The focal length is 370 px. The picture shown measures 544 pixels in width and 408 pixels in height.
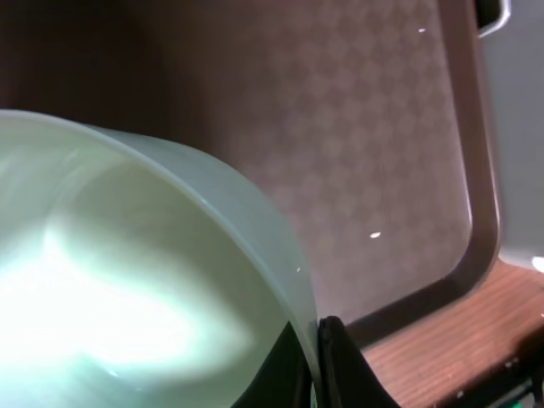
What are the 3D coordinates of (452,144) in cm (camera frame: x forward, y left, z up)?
(23.2, -12.0, 3.9)

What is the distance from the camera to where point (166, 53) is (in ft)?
0.594

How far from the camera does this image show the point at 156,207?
0.414ft

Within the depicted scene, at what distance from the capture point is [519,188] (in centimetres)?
21.9

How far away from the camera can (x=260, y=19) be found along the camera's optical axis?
19.0cm

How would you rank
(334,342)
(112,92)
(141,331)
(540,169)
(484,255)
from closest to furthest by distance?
(334,342), (141,331), (112,92), (540,169), (484,255)

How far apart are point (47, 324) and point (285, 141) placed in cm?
13.2

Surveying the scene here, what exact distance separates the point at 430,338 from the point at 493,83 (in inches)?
6.95

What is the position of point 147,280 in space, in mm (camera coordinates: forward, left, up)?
(132, 42, -26)

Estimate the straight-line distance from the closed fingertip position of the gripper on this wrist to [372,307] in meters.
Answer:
0.153

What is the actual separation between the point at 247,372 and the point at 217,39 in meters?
0.153

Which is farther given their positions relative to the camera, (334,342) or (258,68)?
(258,68)

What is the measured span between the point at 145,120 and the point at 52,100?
0.125 ft

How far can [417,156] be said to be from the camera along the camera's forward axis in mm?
226

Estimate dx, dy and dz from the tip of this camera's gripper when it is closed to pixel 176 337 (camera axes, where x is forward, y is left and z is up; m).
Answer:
(0.038, 0.042, -0.013)

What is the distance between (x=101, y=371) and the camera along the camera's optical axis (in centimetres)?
13.4

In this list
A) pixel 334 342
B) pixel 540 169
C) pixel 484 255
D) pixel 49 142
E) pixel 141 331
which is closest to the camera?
pixel 334 342

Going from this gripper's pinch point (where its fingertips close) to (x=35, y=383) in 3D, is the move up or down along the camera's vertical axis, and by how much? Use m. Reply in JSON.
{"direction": "down", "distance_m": 0.022}

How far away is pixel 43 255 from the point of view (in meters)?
0.126

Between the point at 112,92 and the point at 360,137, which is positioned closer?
the point at 112,92

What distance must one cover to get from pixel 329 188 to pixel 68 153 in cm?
13.8

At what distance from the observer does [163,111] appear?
184 millimetres

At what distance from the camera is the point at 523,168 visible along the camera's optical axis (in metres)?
0.212

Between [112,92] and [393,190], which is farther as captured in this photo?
[393,190]

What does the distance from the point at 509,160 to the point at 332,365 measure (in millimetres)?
217

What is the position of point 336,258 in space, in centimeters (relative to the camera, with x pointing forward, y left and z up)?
(22.1, -3.9, -3.3)

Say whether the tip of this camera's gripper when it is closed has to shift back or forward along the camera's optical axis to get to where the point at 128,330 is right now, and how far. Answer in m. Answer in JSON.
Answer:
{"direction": "forward", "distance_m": 0.039}
